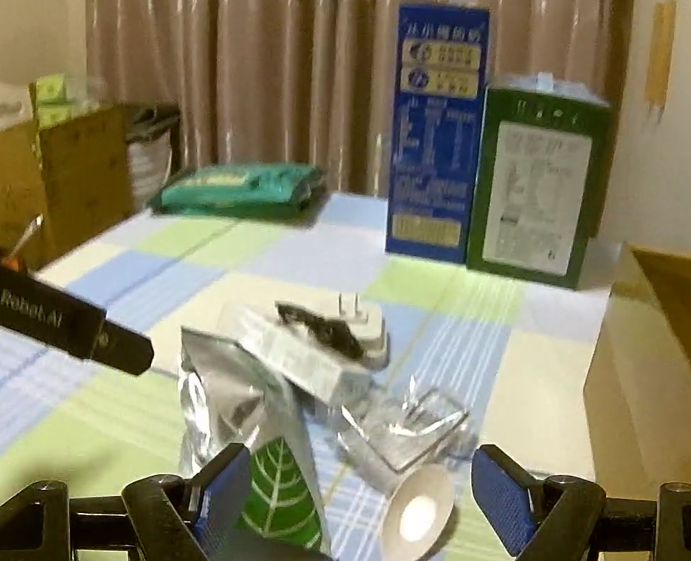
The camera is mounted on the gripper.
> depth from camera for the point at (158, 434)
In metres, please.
about 0.330 metres
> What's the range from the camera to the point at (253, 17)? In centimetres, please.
about 147.3 centimetres
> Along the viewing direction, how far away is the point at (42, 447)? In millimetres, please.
about 306 millimetres
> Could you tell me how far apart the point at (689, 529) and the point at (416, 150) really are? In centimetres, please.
about 49.7 centimetres
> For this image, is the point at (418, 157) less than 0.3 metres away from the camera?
no
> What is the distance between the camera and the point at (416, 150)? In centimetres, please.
about 53.2 centimetres
